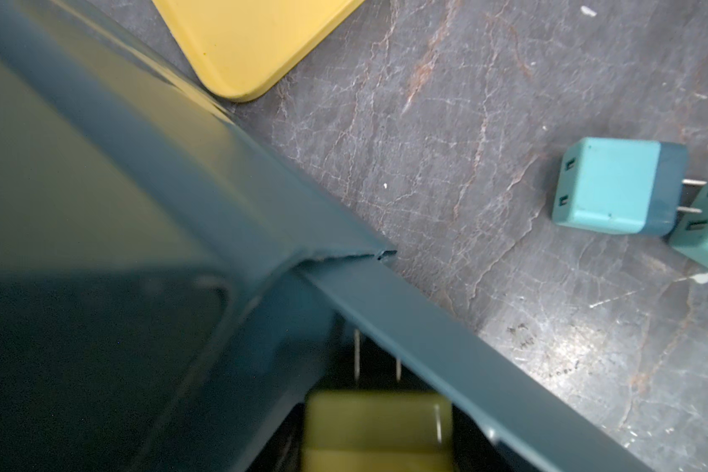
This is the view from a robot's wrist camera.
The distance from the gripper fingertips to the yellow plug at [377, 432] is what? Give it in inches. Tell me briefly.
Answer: Roughly 0.8 inches.
